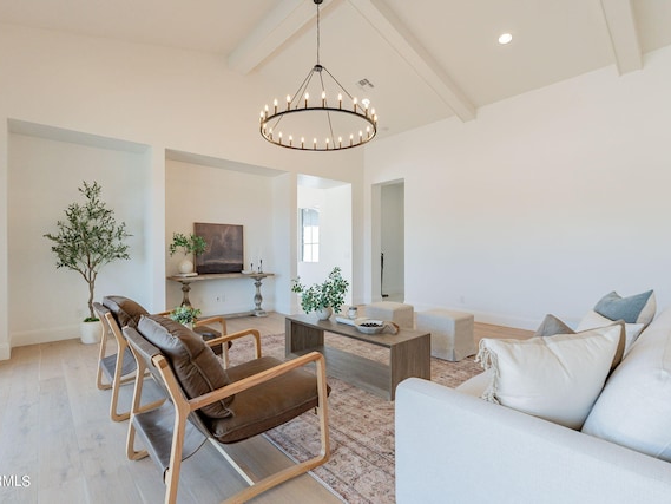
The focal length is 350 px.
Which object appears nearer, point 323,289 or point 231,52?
point 323,289

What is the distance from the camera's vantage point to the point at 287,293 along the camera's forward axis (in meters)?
6.31

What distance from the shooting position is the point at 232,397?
1750mm

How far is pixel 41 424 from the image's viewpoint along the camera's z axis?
237 centimetres

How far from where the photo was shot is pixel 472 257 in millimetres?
5809

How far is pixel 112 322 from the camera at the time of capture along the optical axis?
7.76ft

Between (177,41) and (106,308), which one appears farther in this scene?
(177,41)

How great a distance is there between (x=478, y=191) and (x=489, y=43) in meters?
2.13

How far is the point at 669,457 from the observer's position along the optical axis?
38.6 inches

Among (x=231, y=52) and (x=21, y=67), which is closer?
(x=21, y=67)

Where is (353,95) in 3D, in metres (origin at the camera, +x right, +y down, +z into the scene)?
(0.28, -2.60, 5.82)

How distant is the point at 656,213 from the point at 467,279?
2441mm

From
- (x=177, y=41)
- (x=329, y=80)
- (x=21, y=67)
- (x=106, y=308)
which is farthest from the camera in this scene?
(x=329, y=80)

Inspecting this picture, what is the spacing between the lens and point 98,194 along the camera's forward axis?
186 inches

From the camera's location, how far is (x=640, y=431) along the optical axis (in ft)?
3.30

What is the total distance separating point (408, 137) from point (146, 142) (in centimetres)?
449

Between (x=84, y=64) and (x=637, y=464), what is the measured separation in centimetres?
571

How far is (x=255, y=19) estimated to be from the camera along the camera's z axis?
175 inches

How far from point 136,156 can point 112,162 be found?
33 centimetres

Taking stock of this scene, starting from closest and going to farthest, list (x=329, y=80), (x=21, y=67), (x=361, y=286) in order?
(x=21, y=67) → (x=329, y=80) → (x=361, y=286)

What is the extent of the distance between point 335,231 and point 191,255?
3489 millimetres

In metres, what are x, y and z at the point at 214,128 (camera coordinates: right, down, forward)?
(-1.86, -1.89, 5.26)

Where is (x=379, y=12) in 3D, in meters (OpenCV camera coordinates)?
(0.48, -2.68, 3.94)
